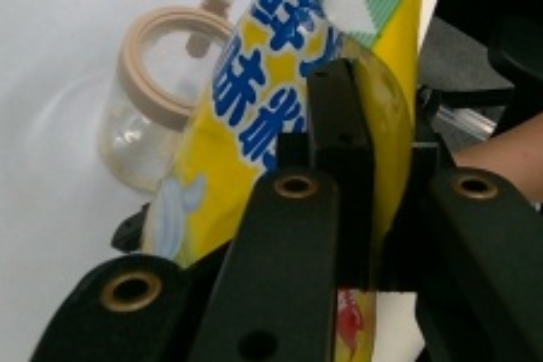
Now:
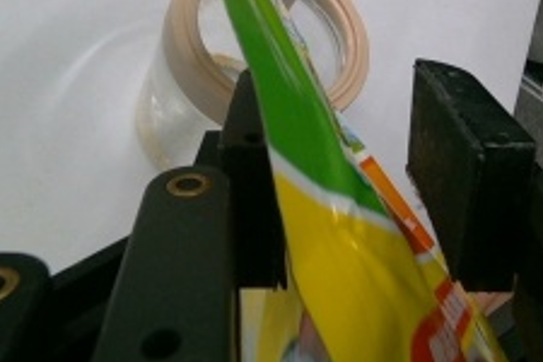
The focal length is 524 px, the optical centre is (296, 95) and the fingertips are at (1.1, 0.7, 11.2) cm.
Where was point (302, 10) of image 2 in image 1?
[216, 50]
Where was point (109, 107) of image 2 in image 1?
[76, 139]
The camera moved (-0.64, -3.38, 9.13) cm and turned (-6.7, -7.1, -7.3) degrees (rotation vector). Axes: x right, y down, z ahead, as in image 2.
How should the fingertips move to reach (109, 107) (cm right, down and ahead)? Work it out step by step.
In image 1: (76, 139)
Lens distortion: small
With the camera's turn undone = (76, 139) rotated by (6.7, 7.1, 7.3) degrees = (149, 54)
Disparity in y = 54 - 107 = -53 px
Pixels from centre = 54 - 95 = -41 px
Depth = (focal length * move down - pixels from centre * move ahead) / disparity = (524 * (-3.38) - (-41) * 9.13) / (-53) = (-1771.12 - (-374.33)) / (-53) = -1396.79 / (-53) = 26.4 cm
Right of the camera = (x - centre x) * depth / focal length = (109 - 296) * 26.4 / 524 = -9.4 cm
Down from the camera = (y - centre y) * depth / focal length = (107 - 95) * 26.4 / 524 = 0.6 cm
From the fingertips = (right, down, depth) - fingertips = (-9.4, 0.6, 26.4) - (1.1, 0.7, 11.2) = (-10.5, -0.1, 15.2) cm
Would closing now pinch that exact spot? no
